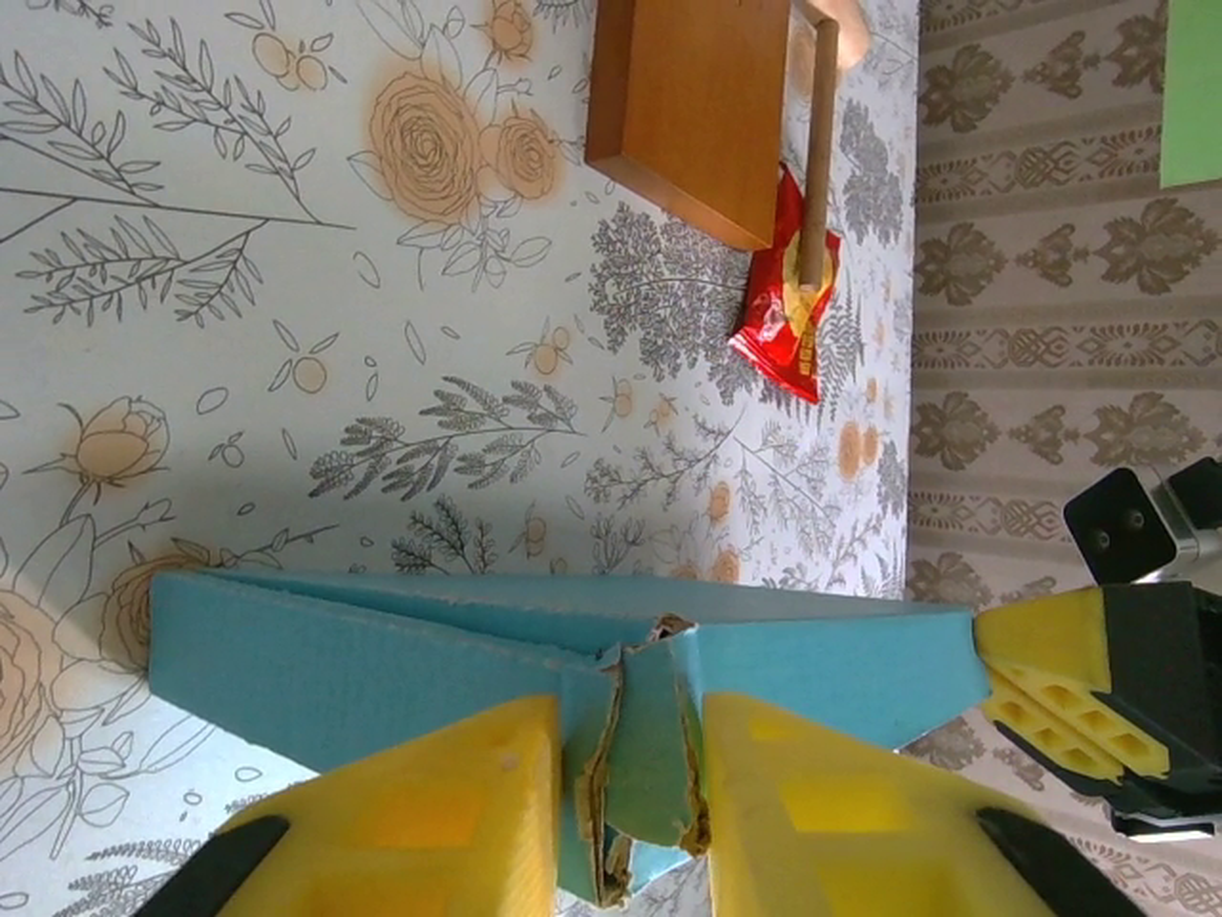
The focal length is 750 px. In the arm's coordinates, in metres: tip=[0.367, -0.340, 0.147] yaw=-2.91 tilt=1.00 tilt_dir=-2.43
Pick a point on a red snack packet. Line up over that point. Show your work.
Red snack packet: at (783, 306)
Where the gripper would land: (416, 669)
Gap right in the image ≈ 0.281 m
Gap up in the image ≈ 0.096 m
Image right, in the arm's axes = (cos(yaw), sin(yaw)) = (cos(-2.91), sin(-2.91)) = (-0.973, -0.230)
Image up, in the arm's axes = (-sin(yaw), cos(yaw)) = (0.230, -0.973)
Move = gap right × image right + gap up × image up = 0.281 × (-0.973, -0.230) + 0.096 × (0.230, -0.973) = (-0.251, -0.158) m
New position = tip + move = (0.367, -0.340) + (-0.251, -0.158) = (0.116, -0.498) m
Length of the move = √((-0.251)² + (-0.158)²) = 0.297 m
Lined up to begin with (within 0.02 m)? 0.297 ≥ 0.02, so no
